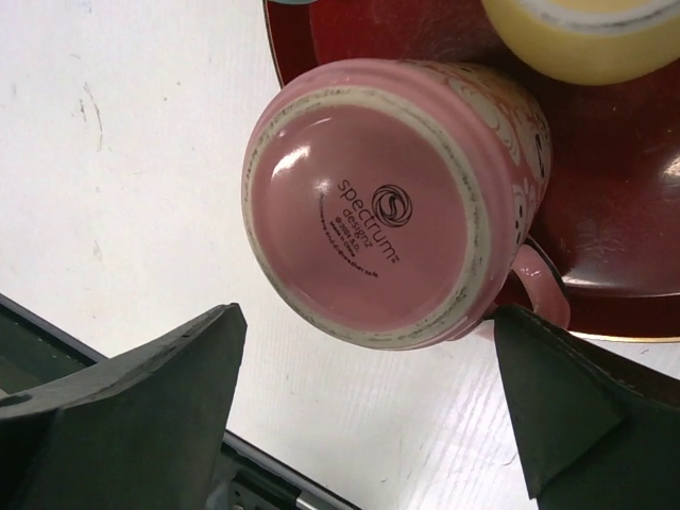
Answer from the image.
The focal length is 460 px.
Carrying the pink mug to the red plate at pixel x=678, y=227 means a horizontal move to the right in the frame.
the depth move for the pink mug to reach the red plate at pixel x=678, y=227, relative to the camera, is farther
